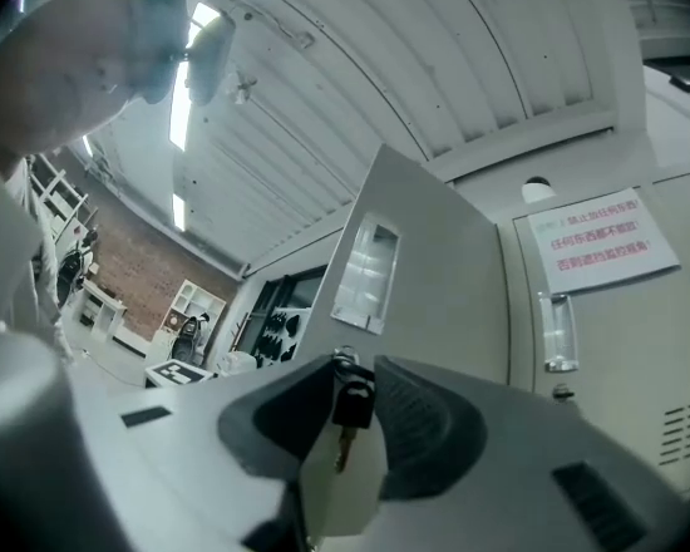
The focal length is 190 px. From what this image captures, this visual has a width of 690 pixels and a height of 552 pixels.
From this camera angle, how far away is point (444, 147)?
1016 mm

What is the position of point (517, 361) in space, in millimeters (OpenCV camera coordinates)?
(215, 113, 177)

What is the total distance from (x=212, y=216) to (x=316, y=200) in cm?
211.5

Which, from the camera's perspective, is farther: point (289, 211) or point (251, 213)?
point (251, 213)

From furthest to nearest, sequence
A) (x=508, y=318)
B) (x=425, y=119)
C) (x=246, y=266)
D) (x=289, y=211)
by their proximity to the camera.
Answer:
(x=246, y=266)
(x=289, y=211)
(x=425, y=119)
(x=508, y=318)

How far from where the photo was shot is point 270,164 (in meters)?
1.566

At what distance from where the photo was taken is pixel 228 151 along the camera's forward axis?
1.511 metres

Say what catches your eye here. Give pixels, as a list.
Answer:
- black-headed key (353, 405)

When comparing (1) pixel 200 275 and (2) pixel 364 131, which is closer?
(2) pixel 364 131

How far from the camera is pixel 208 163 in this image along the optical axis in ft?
5.605

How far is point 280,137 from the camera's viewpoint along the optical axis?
128.6cm

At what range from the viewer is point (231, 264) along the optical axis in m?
4.138

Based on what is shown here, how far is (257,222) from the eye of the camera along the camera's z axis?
8.229ft

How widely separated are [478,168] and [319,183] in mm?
1302

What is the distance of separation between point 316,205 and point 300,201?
18.7 cm

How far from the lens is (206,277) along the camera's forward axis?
3.833 m

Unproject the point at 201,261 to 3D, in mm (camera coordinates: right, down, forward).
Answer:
(-3328, -293, 3831)

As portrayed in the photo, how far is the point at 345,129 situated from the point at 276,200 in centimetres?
118.1
